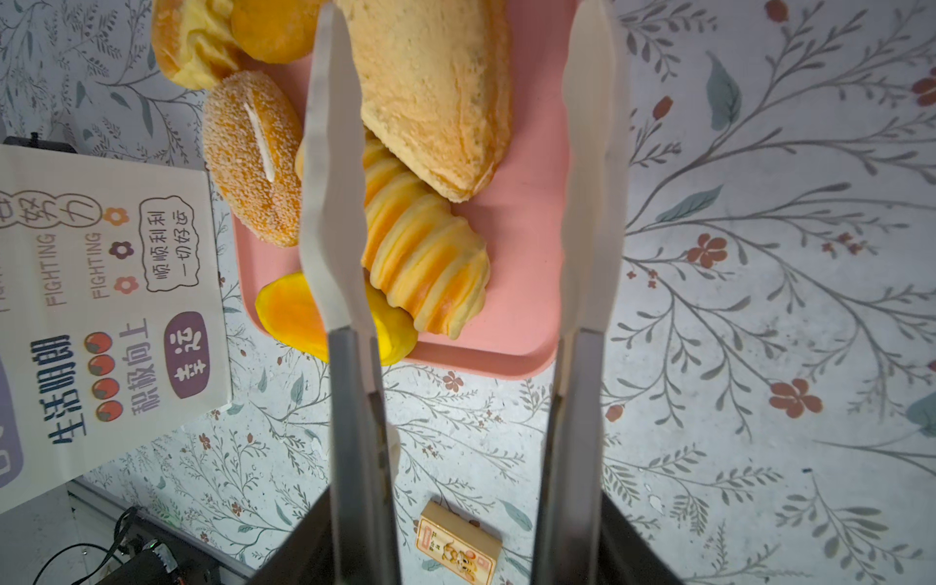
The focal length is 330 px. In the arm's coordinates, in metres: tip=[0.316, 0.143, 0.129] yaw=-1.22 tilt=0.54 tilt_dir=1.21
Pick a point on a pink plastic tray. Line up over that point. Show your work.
Pink plastic tray: at (505, 346)
Spot straight below the gripper: (537, 352)
Offset right in the picture ≈ -0.020 m
Offset up in the picture ≈ 0.001 m
Picture right, in the arm's axes = (cos(yaw), sin(yaw)) = (cos(-1.22), sin(-1.22)) = (0.344, -0.939)
Picture up, in the arm's axes = (-sin(yaw), cos(yaw)) = (0.939, 0.344)
Move = offset right × picture right + offset up × picture up = -0.020 × (0.344, -0.939) + 0.001 × (0.939, 0.344) = (-0.006, 0.019) m
Goal = tip + move = (0.316, 0.143) + (-0.006, 0.019) = (0.310, 0.162) m
Distance to move = √((-0.006)² + 0.019²) = 0.01992 m
Lined up before moving (within 0.02 m)? 0.01992 < 0.02, so yes
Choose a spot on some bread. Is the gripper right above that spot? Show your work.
Bread: at (430, 47)
Spot straight below the gripper: (537, 352)
Offset right in the picture ≈ -0.043 m
Offset up in the picture ≈ 0.145 m
Picture right, in the arm's axes = (cos(yaw), sin(yaw)) = (cos(-1.22), sin(-1.22)) = (0.344, -0.939)
Picture up, in the arm's axes = (-sin(yaw), cos(yaw)) = (0.939, 0.344)
Move = offset right × picture right + offset up × picture up = -0.043 × (0.344, -0.939) + 0.145 × (0.939, 0.344) = (0.121, 0.090) m
Goal = tip + move = (0.316, 0.143) + (0.121, 0.090) = (0.437, 0.233) m
Distance to move = √(0.121² + 0.090²) = 0.151 m
Lined up (within 0.02 m)? 0.151 ≥ 0.02, so no
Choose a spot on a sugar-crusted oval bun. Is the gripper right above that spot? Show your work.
Sugar-crusted oval bun: at (251, 132)
Spot straight below the gripper: (537, 352)
Offset right in the picture ≈ -0.172 m
Offset up in the picture ≈ 0.125 m
Picture right, in the arm's axes = (cos(yaw), sin(yaw)) = (cos(-1.22), sin(-1.22)) = (0.344, -0.939)
Picture up, in the arm's axes = (-sin(yaw), cos(yaw)) = (0.939, 0.344)
Move = offset right × picture right + offset up × picture up = -0.172 × (0.344, -0.939) + 0.125 × (0.939, 0.344) = (0.058, 0.205) m
Goal = tip + move = (0.316, 0.143) + (0.058, 0.205) = (0.374, 0.348) m
Distance to move = √(0.058² + 0.205²) = 0.213 m
Lined up (within 0.02 m)? 0.213 ≥ 0.02, so no
